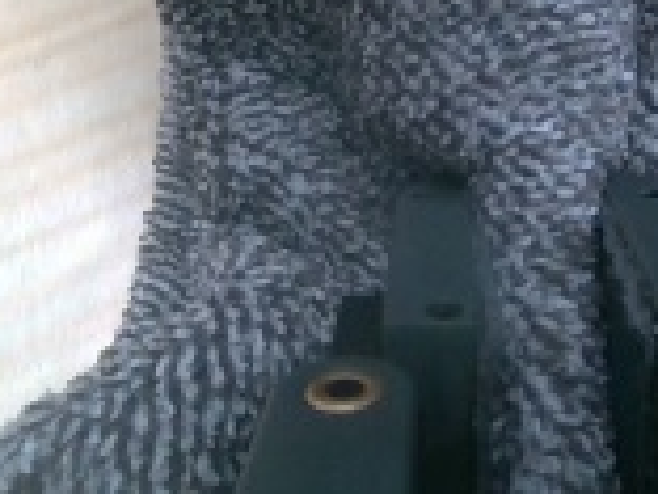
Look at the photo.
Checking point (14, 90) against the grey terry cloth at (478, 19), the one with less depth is the grey terry cloth at (478, 19).
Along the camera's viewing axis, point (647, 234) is 7.8cm out.
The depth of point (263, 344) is 9.4cm.
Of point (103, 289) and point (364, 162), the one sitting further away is point (103, 289).
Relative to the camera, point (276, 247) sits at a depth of 10.0cm.
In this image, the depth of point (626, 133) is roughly 8.9cm.
